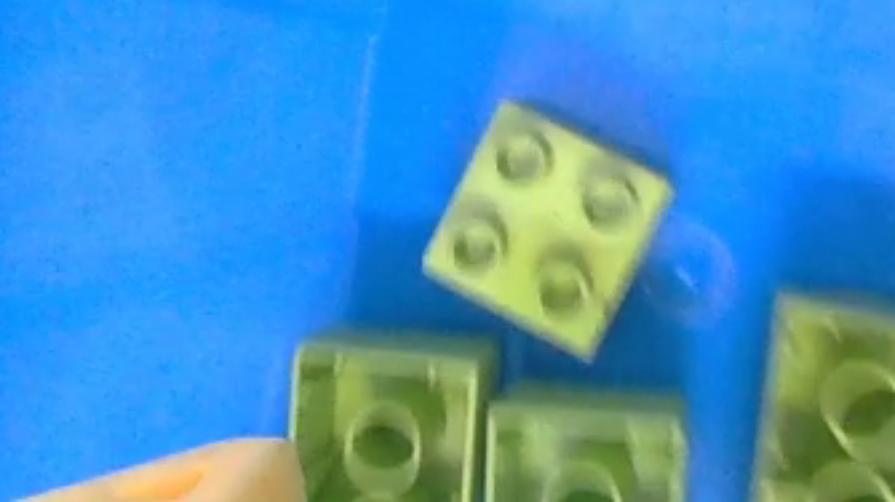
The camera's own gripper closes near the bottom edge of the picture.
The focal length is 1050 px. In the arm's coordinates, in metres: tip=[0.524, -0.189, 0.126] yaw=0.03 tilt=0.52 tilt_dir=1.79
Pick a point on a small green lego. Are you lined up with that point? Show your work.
Small green lego: at (543, 236)
Spot straight below the gripper: (668, 332)
Error right in the picture ~ -0.019 m
Error up in the picture ~ 0.018 m
Picture right, in the arm's axes = (cos(yaw), sin(yaw)) = (cos(0.03), sin(0.03)) = (1.000, 0.030)
Picture up, in the arm's axes = (-sin(yaw), cos(yaw)) = (-0.030, 1.000)
Move = error right * picture right + error up * picture up = -0.019 * (1.000, 0.030) + 0.018 * (-0.030, 1.000) = (-0.020, 0.017) m
Goal = tip + move = (0.524, -0.189) + (-0.020, 0.017) = (0.504, -0.172) m
Length of the move = sqrt((-0.020)**2 + 0.017**2) = 0.026 m
Lined up (within 0.02 m)? 0.026 >= 0.02, so no
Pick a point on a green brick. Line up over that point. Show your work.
Green brick: at (586, 463)
Spot straight below the gripper: (668, 332)
Error right in the picture ~ -0.013 m
Error up in the picture ~ -0.018 m
Picture right, in the arm's axes = (cos(yaw), sin(yaw)) = (cos(0.03), sin(0.03)) = (1.000, 0.030)
Picture up, in the arm's axes = (-sin(yaw), cos(yaw)) = (-0.030, 1.000)
Move = error right * picture right + error up * picture up = -0.013 * (1.000, 0.030) + (-0.018) * (-0.030, 1.000) = (-0.012, -0.018) m
Goal = tip + move = (0.524, -0.189) + (-0.012, -0.018) = (0.512, -0.207) m
Length of the move = sqrt((-0.012)**2 + (-0.018)**2) = 0.022 m
Lined up before moving (within 0.02 m)? 0.022 >= 0.02, so no
